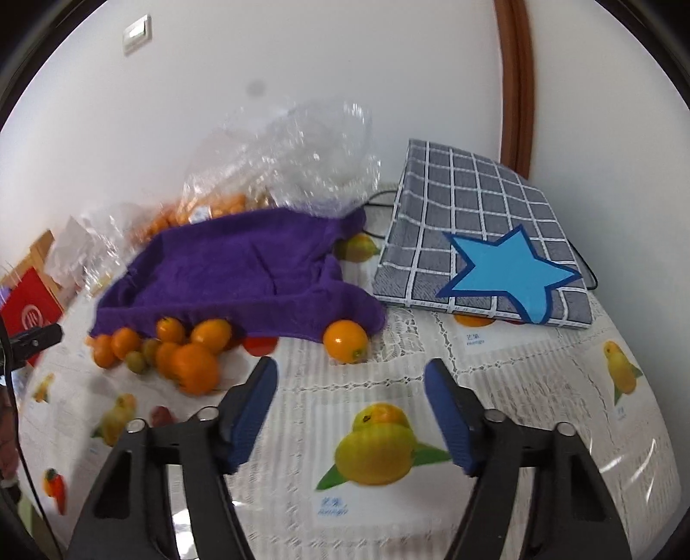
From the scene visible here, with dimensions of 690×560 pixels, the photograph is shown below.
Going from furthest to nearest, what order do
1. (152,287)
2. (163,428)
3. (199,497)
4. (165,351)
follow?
1. (152,287)
2. (165,351)
3. (163,428)
4. (199,497)

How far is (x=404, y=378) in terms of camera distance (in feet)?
0.633

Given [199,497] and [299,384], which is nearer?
[199,497]

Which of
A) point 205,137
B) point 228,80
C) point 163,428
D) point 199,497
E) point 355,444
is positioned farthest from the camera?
point 205,137

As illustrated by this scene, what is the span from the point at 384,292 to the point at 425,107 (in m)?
0.434

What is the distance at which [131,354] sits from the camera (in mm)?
201

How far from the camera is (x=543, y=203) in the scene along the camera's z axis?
0.302m

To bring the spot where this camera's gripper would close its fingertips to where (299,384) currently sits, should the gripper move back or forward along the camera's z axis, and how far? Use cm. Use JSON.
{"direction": "forward", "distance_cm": 6.9}

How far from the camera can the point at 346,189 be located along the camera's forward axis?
13.94 inches

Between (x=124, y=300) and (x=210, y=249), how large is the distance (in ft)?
0.522

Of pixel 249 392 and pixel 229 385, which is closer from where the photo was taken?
pixel 249 392

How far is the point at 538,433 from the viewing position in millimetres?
63

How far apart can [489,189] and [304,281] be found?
0.948ft

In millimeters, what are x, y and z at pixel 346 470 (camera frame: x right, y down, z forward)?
(-2, 113, 142)

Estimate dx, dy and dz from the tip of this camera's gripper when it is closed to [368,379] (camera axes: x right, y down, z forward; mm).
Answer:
(13, 30, 67)

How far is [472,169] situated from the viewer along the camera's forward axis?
35.0cm

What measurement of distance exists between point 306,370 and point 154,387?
159mm

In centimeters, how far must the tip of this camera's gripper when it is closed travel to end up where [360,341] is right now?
7.0

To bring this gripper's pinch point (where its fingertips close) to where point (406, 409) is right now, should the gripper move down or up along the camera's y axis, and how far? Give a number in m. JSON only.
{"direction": "down", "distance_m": 0.047}

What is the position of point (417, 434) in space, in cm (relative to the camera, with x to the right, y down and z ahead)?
(4.6, 9.6, 15.8)

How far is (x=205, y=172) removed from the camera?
441 mm

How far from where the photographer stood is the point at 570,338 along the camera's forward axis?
0.192m

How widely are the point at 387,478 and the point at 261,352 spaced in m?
0.151

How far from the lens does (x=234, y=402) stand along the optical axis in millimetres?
78

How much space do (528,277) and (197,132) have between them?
642 mm

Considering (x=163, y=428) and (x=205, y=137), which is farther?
(x=205, y=137)

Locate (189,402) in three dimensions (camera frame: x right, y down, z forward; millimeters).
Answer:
(-139, 95, 186)
